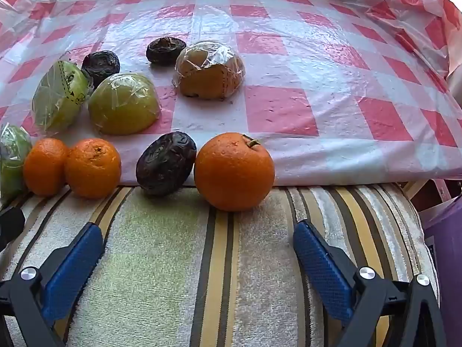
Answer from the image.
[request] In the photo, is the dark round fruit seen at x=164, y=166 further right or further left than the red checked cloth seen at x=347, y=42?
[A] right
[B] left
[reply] B
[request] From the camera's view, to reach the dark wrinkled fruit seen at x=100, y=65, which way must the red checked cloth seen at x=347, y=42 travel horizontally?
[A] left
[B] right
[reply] A
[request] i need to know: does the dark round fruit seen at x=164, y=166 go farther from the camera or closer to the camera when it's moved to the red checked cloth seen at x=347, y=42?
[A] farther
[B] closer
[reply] A
